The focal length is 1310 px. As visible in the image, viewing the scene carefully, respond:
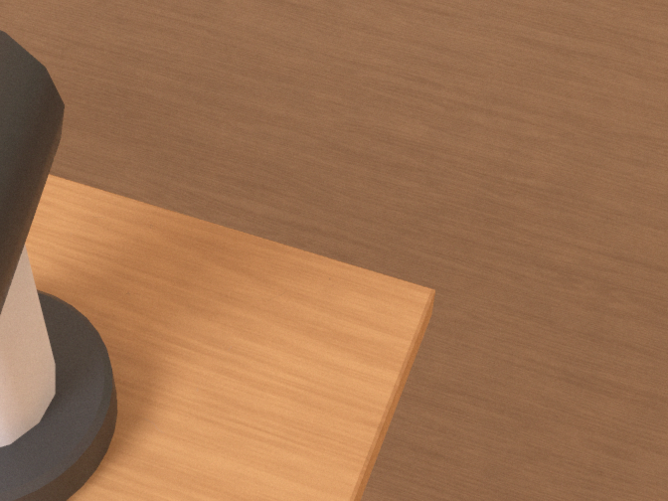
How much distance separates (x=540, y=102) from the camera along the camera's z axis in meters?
1.982

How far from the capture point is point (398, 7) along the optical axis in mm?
2108

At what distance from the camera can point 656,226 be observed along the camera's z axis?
72.34 inches

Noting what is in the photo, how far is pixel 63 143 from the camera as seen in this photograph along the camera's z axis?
1.902m

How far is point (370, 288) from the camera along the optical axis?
79.0 cm

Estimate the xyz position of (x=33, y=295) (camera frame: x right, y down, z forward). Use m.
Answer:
(-0.148, 0.022, 0.641)

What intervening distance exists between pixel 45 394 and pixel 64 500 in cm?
5.8

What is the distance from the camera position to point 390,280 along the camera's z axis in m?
0.794

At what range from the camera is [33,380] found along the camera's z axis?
0.662m

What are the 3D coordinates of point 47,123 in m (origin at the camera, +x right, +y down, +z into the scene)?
(-0.129, -0.057, 0.587)

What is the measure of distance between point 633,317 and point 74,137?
0.836 meters

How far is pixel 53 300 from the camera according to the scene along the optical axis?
73.5 centimetres

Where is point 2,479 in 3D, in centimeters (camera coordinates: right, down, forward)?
(-16.9, 11.7, 66.4)

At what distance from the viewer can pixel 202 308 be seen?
777mm
